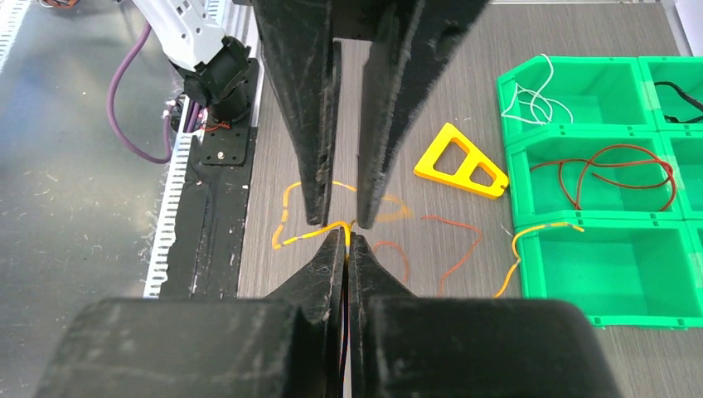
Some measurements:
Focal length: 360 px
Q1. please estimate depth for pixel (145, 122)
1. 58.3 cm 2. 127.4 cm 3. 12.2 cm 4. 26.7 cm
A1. 1

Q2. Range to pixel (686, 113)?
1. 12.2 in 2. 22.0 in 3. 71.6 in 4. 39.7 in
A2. 2

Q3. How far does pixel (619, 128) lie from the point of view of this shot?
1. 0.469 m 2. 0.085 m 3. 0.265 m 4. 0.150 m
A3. 1

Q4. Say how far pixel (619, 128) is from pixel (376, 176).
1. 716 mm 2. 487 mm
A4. 2

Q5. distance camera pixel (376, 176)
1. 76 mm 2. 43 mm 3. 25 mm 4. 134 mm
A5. 4

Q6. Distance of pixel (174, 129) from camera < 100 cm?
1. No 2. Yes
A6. 2

